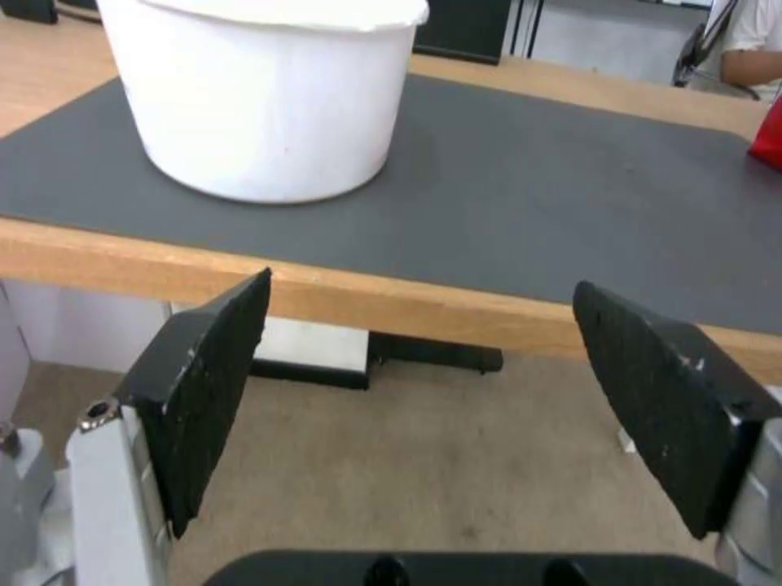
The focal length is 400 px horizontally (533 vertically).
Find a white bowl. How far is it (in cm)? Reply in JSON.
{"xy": [261, 89], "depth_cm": 22.3}
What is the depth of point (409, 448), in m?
1.118
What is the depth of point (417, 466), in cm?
108.4
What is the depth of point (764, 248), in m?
0.329
